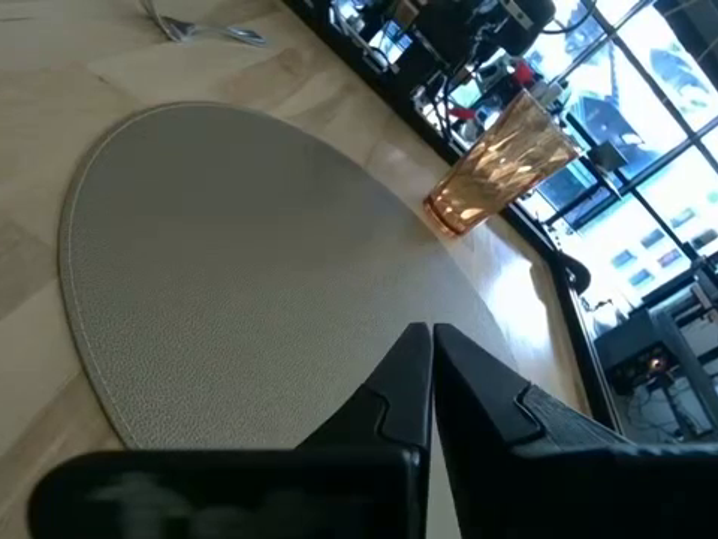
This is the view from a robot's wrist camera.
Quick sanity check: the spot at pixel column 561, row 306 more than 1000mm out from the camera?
No.
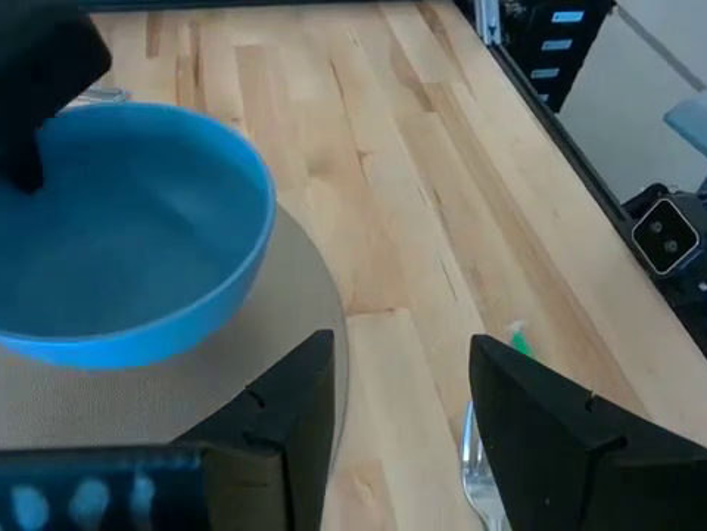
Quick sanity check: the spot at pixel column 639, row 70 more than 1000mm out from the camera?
Yes.
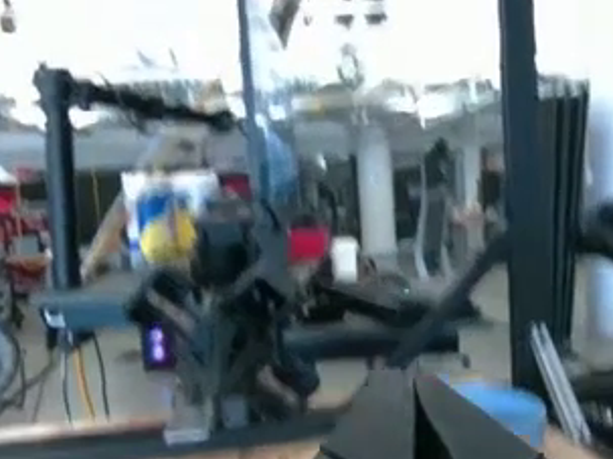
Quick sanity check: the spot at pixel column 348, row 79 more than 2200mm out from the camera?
Yes.
